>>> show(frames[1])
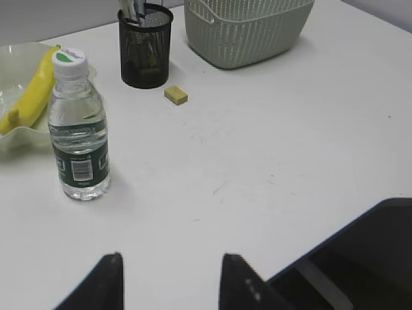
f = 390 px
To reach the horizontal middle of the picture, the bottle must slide right.
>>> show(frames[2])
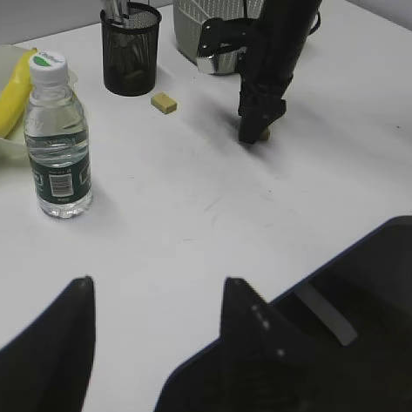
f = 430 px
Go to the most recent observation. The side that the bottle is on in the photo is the left.
